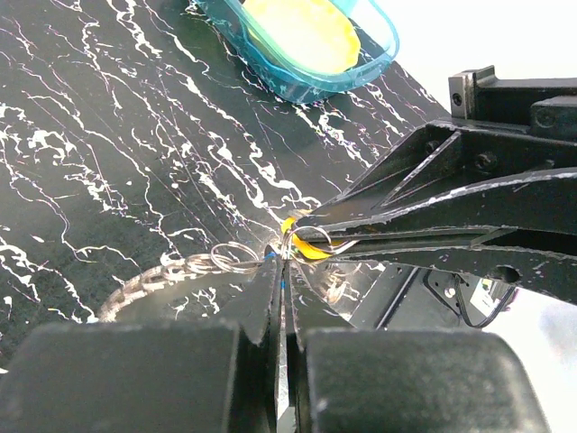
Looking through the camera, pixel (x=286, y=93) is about 20 inches away.
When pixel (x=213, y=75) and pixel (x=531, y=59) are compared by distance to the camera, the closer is pixel (x=213, y=75).
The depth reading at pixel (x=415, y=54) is 27 inches.
